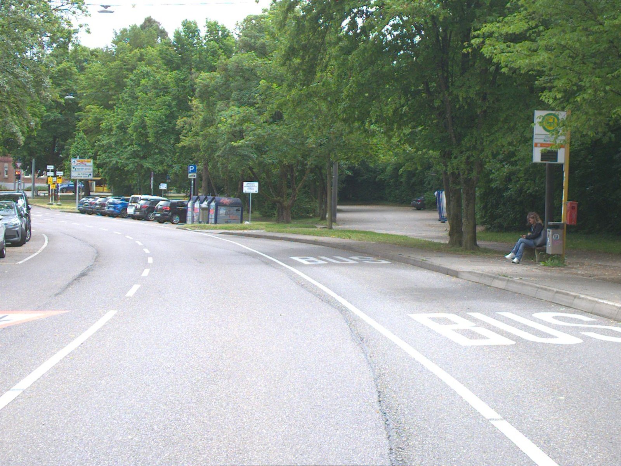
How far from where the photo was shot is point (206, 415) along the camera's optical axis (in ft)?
31.0

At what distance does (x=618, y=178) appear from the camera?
48517 millimetres

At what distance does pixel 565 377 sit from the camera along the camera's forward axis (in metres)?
11.5

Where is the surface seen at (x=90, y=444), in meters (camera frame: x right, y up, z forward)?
(-1.40, -1.33, 8.46)

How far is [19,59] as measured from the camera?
3910cm

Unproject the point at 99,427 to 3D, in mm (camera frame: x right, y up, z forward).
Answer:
(-1433, -1313, 9034)

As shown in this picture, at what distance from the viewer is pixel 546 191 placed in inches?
2184

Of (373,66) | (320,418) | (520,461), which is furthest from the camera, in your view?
(373,66)

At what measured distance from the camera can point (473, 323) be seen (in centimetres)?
1638

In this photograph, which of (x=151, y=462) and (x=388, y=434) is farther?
(x=388, y=434)

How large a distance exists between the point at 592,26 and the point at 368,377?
13.0 metres

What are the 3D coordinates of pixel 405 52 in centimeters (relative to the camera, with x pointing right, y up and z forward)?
(263, 494, 3668)

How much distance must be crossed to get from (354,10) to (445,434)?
1165 inches

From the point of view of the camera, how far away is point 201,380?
1119cm

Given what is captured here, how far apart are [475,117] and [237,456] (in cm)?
3131

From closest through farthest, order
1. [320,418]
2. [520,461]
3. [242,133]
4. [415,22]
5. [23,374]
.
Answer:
[520,461] < [320,418] < [23,374] < [415,22] < [242,133]

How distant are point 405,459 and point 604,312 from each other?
1001 centimetres

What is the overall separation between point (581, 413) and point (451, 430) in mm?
1196

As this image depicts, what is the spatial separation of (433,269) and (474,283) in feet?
14.7

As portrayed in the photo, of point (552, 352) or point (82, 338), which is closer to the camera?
point (552, 352)

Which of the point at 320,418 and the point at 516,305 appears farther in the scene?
the point at 516,305

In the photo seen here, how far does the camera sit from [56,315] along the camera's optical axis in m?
17.5

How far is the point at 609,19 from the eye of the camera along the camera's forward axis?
80.2 feet
